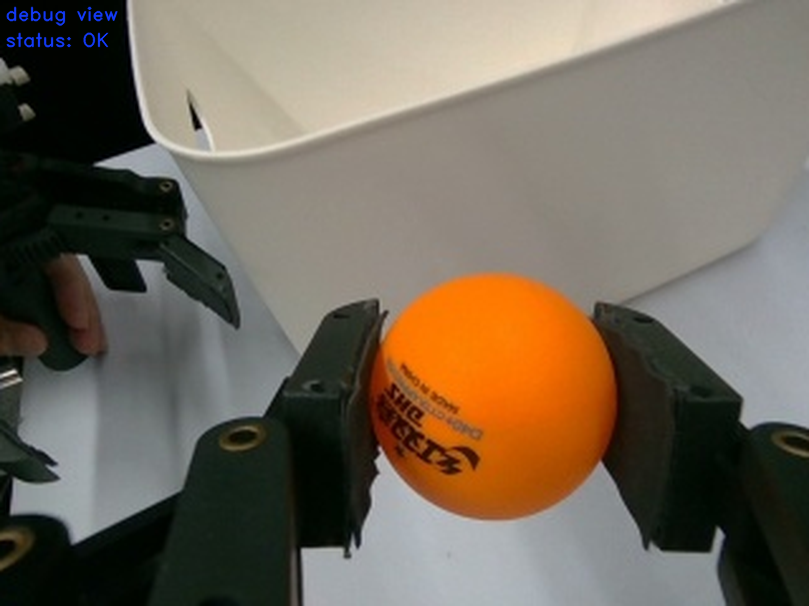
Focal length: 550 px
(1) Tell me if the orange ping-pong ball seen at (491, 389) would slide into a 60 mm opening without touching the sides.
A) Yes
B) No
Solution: A
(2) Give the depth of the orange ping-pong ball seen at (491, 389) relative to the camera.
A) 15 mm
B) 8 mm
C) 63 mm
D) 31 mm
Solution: C
